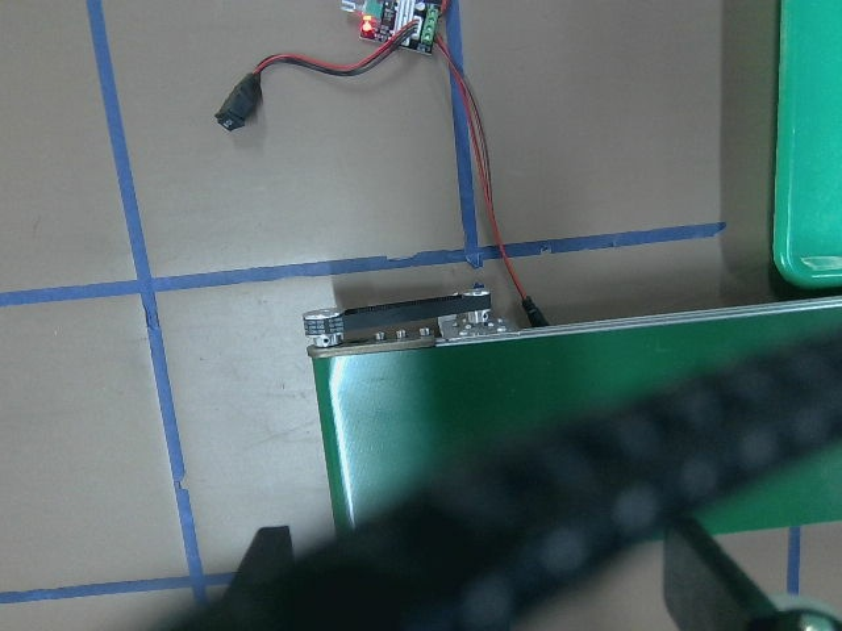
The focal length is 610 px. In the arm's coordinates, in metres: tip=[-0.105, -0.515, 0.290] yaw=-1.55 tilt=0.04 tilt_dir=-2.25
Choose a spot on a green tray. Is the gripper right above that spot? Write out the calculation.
Green tray: at (808, 187)
Going straight down, the gripper lands at: (436, 360)
Gap right in the picture ≈ 0.270 m
Gap up in the picture ≈ 0.105 m
Picture right, in the arm's axes = (cos(yaw), sin(yaw)) = (cos(-1.55), sin(-1.55)) = (0.021, -1.000)
Picture up, in the arm's axes = (-sin(yaw), cos(yaw)) = (1.000, 0.021)
Move = gap right · picture right + gap up · picture up = 0.270 · (0.021, -1.000) + 0.105 · (1.000, 0.021) = (0.111, -0.268) m
New position = tip + move = (-0.105, -0.515) + (0.111, -0.268) = (0.006, -0.783) m
Distance to move = √(0.111² + (-0.268)²) = 0.290 m
Lined up (within 0.02 m)? 0.290 ≥ 0.02, so no
